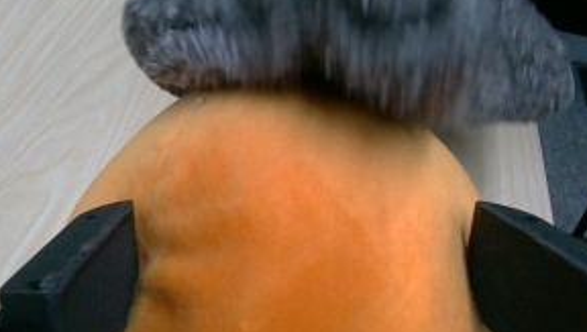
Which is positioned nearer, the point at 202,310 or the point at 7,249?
the point at 202,310

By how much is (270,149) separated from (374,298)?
39mm

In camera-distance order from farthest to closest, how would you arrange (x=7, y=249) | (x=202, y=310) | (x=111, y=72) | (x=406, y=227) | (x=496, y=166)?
(x=111, y=72) > (x=496, y=166) > (x=7, y=249) > (x=406, y=227) > (x=202, y=310)

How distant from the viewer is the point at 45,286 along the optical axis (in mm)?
58

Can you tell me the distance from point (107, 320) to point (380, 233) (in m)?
0.053

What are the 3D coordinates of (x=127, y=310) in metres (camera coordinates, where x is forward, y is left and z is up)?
(0.081, 0.032, -0.028)

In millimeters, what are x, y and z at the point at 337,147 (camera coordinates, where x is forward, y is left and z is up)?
(100, -10, 4)

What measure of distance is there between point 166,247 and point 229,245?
0.012 metres

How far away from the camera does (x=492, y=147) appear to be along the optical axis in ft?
0.779

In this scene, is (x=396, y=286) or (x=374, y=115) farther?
(x=374, y=115)

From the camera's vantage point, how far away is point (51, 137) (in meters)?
0.227

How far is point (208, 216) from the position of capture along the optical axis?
0.286 feet

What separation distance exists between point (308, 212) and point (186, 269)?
0.088ft

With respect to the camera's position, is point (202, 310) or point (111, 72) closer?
point (202, 310)

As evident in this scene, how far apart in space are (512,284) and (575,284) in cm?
1.4

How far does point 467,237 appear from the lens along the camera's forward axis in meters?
0.098

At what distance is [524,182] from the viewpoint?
0.224 m

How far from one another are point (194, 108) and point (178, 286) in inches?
1.45

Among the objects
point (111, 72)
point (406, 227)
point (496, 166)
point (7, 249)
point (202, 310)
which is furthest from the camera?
point (111, 72)

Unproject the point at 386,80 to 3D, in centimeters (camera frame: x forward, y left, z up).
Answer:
(9.6, -1.9, 1.8)

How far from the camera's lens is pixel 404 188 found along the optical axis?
0.101m

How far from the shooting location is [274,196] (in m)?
0.093

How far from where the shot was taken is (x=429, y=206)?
0.092 meters
